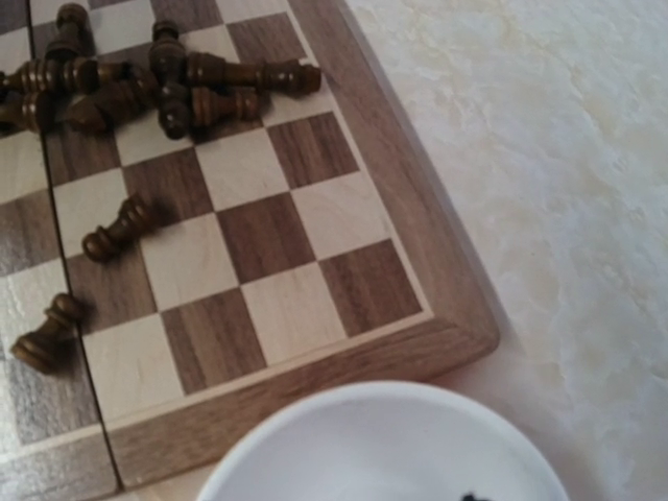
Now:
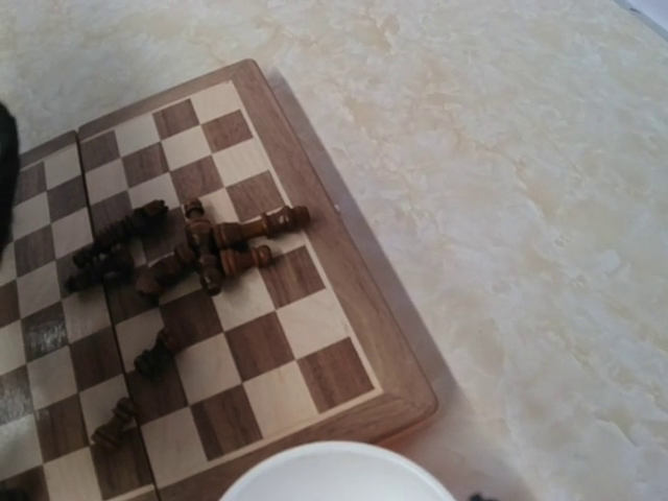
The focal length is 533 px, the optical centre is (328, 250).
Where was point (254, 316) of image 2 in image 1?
[259, 196]
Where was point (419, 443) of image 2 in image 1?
[463, 385]
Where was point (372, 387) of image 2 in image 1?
[419, 309]
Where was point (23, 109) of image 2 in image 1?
out of view
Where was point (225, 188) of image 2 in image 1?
[226, 25]
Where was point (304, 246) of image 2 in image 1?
[331, 113]
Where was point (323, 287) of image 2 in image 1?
[356, 169]
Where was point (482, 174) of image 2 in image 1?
[535, 73]
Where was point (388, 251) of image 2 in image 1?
[426, 140]
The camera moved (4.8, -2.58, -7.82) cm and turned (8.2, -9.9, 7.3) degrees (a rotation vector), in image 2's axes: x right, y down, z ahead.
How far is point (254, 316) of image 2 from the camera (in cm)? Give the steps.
Match in image 1: (259, 196)
Lens distortion: small
Without the rotation = (259, 196) rotated by (-8.2, 9.9, -7.3) degrees = (350, 276)
Parallax in x = 350 - 254 = 96 px
Pixels from centre = 350 - 328 = 22 px
Depth = (focal length × move right - pixels from centre × move ahead) / parallax = (533 × 4.8 - 22 × (-7.82)) / 96 = (2558.4 - (-172.04)) / 96 = 2730.44 / 96 = 28.4 cm
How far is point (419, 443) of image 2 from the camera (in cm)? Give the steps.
Match in image 1: (463, 385)
Lens distortion: too large to triangulate
Depth by eye ≈ 26.4 cm
